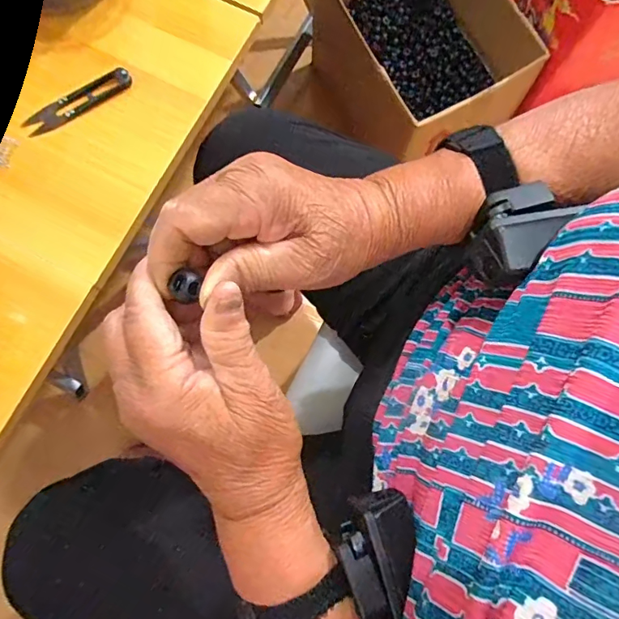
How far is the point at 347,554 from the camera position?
230 millimetres

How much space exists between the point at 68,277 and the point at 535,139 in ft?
1.191

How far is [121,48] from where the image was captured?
43.0cm

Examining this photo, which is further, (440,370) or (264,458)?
(440,370)

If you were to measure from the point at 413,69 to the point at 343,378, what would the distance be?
0.675 meters

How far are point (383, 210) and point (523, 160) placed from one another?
0.269 feet

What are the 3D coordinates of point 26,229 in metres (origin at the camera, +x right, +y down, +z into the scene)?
(-0.243, -0.069, 0.396)

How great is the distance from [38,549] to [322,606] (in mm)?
273

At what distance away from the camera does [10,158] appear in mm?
404

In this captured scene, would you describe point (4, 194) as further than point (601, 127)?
Yes

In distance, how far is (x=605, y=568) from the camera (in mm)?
147

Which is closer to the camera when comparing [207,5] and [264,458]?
[264,458]

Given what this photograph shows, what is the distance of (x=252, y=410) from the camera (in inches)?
8.42

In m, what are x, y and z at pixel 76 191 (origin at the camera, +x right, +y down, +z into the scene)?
(-0.203, -0.103, 0.402)

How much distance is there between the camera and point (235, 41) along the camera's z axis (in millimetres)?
434

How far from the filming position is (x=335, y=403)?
0.464 metres

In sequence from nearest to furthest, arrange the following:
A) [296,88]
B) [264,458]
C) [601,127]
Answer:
[264,458]
[601,127]
[296,88]

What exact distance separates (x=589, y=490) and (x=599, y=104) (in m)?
0.203

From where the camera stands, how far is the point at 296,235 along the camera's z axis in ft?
0.737

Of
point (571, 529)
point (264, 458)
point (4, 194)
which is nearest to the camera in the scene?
point (571, 529)

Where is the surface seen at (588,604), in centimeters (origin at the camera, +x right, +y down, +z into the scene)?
(8.9, 9.4, 14.7)

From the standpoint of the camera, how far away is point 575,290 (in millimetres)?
193

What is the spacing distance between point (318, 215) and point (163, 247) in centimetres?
7.5
